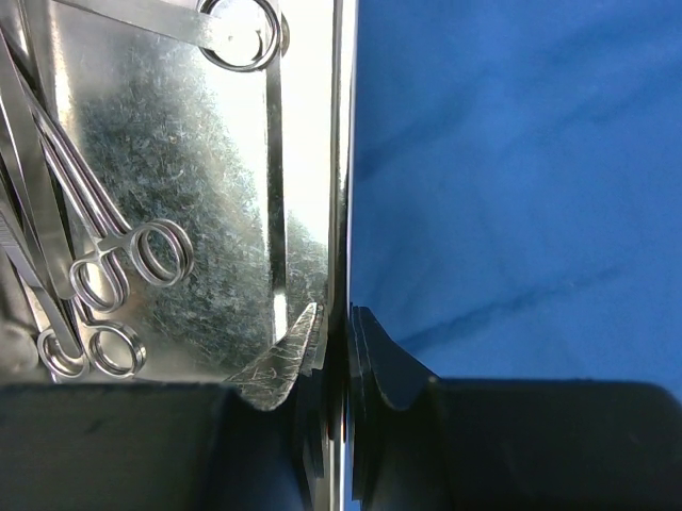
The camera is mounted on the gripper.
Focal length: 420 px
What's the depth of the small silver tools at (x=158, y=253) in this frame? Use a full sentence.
The depth at the small silver tools at (x=158, y=253) is 165 mm.

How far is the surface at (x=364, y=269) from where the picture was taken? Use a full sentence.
The surface at (x=364, y=269) lies at roughly 227 mm from the camera.

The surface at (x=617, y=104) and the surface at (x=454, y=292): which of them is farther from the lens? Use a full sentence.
Between the surface at (x=617, y=104) and the surface at (x=454, y=292), the greater distance from the camera belongs to the surface at (x=454, y=292).

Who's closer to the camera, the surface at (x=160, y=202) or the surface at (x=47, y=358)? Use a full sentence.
Between the surface at (x=47, y=358) and the surface at (x=160, y=202), the nearer to the camera turns out to be the surface at (x=160, y=202).

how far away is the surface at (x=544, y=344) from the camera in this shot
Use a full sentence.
The surface at (x=544, y=344) lies at roughly 232 mm from the camera.

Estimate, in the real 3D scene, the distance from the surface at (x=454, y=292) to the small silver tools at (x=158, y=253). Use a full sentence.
As the crow flies, the surface at (x=454, y=292) to the small silver tools at (x=158, y=253) is 148 mm.

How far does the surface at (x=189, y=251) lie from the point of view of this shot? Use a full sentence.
Along the camera's viewing axis, the surface at (x=189, y=251) is 162 mm out.

